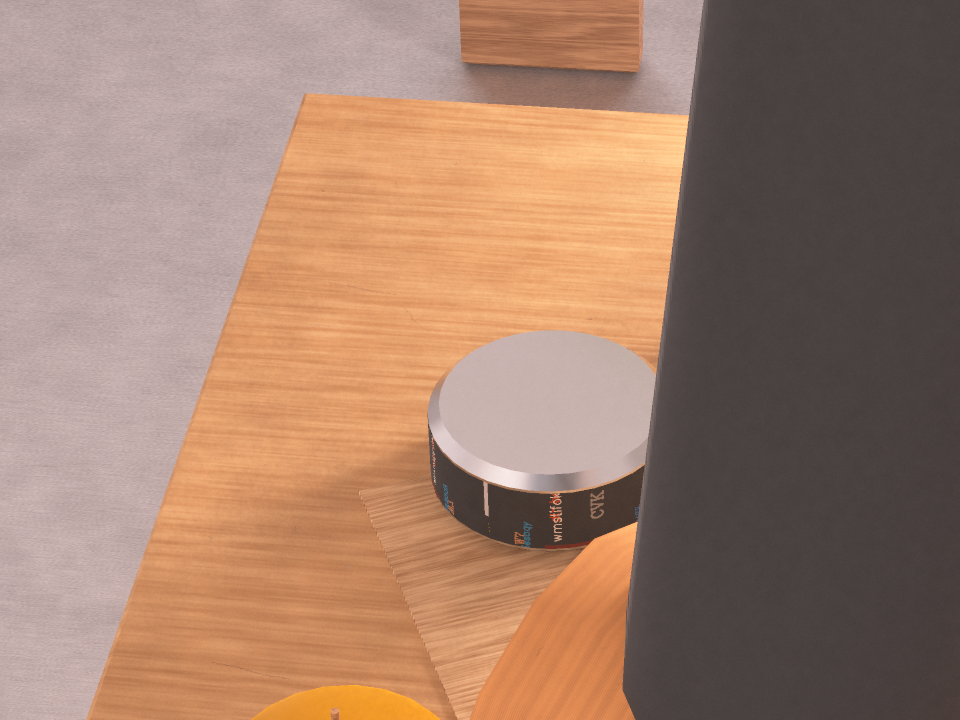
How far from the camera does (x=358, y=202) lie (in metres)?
1.14

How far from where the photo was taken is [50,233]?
2.22m

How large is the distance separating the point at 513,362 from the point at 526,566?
75 millimetres

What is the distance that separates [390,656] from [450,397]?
9.8 centimetres

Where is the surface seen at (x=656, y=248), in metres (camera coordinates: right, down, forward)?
(0.068, -0.043, 1.106)

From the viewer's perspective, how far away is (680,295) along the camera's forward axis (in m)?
0.57

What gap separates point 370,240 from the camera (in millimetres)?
1116

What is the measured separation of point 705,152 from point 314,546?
45.6cm

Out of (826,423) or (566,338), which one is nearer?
(826,423)

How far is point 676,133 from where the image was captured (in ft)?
3.83

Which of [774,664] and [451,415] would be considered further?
[451,415]

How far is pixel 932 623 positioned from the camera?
1.880 ft

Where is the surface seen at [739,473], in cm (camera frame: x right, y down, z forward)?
(5.1, 2.2, 56.4)

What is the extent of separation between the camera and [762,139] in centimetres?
53.1

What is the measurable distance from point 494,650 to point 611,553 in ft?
0.97

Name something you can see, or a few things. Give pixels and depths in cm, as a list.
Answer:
- can [542, 438]: 96.6 cm

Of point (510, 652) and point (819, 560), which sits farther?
point (510, 652)

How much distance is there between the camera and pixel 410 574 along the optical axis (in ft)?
3.17
